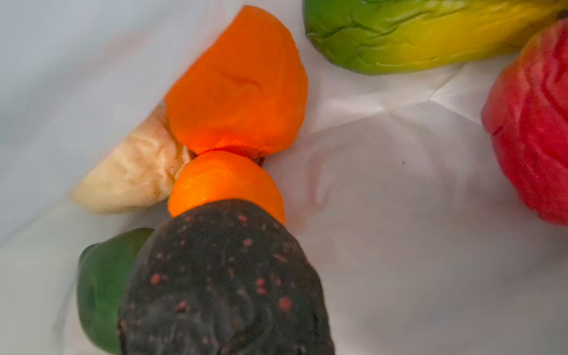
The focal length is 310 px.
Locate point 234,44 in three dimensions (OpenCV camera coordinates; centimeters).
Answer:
(-2.2, -5.2, 13.3)

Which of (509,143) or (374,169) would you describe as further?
(374,169)

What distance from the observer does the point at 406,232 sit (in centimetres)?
16.8

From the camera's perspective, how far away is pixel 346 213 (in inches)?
6.91

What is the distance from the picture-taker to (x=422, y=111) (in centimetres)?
17.9

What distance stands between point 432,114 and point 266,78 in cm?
9.4

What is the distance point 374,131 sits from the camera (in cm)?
18.2

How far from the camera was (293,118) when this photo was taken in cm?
14.4

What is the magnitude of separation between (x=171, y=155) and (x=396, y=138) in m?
0.120

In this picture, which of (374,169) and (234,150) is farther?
(374,169)

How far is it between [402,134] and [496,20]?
55 mm

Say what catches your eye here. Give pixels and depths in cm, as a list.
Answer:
- cream-white fruit [135,172]: 14.7 cm
- yellow-green mango [386,24]: 14.6 cm
- green avocado [102,286]: 12.8 cm

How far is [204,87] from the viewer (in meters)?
0.133

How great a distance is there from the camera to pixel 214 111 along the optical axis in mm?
135

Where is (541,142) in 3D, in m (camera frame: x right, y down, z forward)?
(0.089, -0.011, 0.125)

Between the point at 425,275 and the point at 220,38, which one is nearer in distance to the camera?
the point at 220,38

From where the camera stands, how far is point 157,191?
0.518 feet

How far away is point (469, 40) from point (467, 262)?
0.093 m
